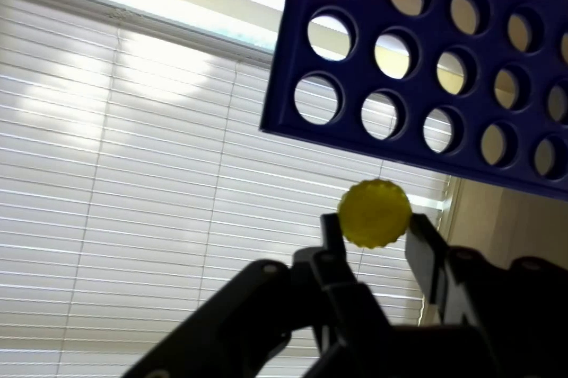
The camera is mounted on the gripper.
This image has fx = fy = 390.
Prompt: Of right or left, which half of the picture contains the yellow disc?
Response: right

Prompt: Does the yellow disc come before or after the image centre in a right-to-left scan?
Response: before

